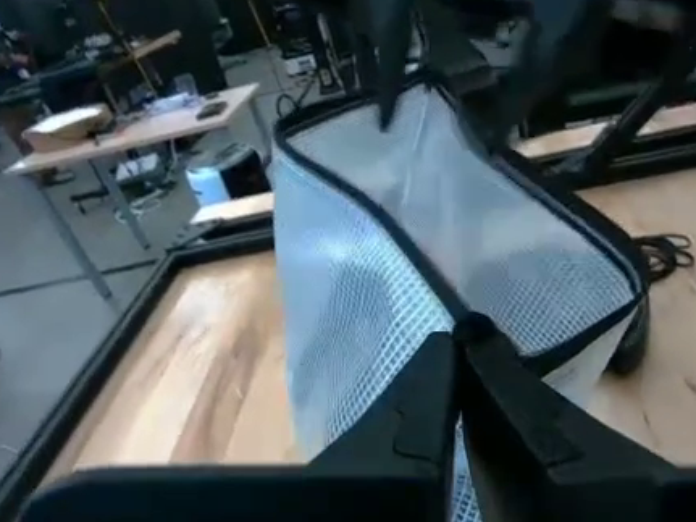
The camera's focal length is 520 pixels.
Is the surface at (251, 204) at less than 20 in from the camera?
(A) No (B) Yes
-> A
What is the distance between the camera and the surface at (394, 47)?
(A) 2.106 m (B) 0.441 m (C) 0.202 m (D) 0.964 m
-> C
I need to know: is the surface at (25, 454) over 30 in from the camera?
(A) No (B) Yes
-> A
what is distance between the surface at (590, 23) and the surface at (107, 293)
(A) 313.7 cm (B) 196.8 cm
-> A
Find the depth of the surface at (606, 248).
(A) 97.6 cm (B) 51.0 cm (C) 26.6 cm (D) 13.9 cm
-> D
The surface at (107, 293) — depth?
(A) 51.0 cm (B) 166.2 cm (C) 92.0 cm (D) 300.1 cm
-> D
